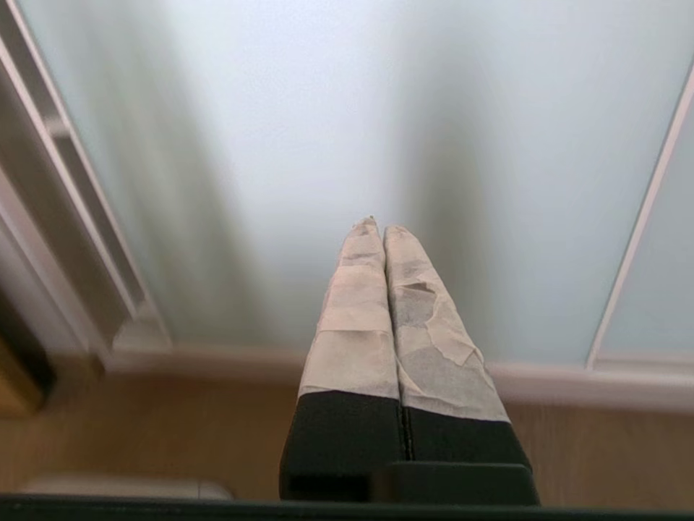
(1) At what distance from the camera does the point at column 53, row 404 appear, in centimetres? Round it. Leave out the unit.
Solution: 101
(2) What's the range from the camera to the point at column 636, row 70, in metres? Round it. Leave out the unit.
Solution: 0.52
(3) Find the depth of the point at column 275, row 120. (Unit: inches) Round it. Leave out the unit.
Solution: 24
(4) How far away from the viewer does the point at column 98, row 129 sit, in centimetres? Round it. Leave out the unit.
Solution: 67
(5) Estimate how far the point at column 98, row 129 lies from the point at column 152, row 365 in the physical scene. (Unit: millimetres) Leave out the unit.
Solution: 569
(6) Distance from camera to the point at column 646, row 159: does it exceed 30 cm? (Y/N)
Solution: Y
